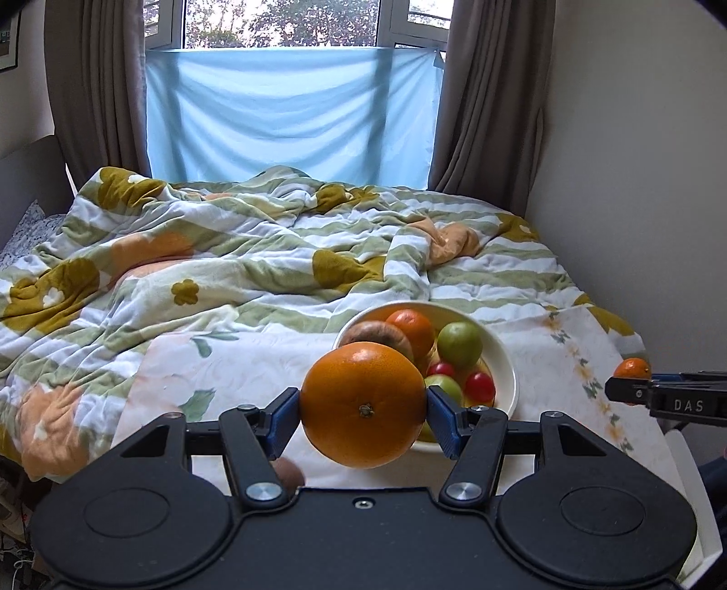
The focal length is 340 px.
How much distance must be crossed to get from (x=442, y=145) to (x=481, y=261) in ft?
2.198

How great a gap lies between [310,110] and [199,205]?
0.750 m

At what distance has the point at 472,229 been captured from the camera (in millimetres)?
965

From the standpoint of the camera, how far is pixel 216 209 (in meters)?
0.823

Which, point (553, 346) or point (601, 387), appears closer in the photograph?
point (601, 387)

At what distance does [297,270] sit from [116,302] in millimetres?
450

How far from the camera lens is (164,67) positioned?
3.119 feet

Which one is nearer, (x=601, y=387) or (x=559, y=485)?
(x=559, y=485)

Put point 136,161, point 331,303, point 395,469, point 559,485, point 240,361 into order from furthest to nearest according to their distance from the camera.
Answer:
point 136,161 > point 331,303 > point 240,361 > point 395,469 > point 559,485

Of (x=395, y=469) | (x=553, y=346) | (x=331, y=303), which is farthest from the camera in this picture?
(x=331, y=303)

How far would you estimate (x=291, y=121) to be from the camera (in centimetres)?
124.7

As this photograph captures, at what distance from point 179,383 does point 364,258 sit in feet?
2.005

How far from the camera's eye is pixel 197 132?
3.922 feet

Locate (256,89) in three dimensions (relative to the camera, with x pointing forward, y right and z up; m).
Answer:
(1.126, -0.450, 0.950)

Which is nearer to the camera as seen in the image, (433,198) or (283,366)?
(283,366)

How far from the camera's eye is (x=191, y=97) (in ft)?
3.555

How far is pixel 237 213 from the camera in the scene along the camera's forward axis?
0.860 meters

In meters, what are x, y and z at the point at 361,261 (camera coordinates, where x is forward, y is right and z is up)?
(0.851, -0.009, 0.142)

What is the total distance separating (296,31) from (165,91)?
61.4 cm

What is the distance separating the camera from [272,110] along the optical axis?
1.199 meters

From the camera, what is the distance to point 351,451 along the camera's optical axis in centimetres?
12.6

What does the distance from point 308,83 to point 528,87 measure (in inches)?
35.91

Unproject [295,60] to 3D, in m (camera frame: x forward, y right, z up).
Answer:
(1.067, -0.281, 1.050)
